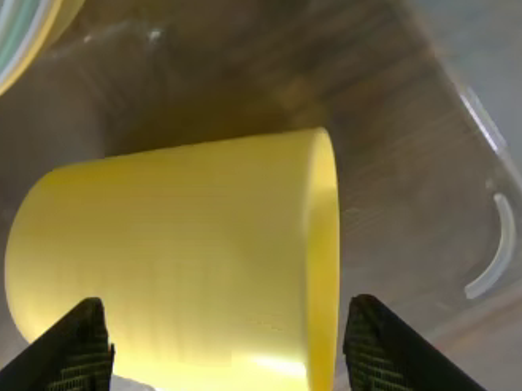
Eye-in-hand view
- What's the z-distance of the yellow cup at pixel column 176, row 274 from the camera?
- 11.5 cm
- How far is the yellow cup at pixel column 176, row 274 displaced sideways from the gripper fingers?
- 1.2 cm to the left
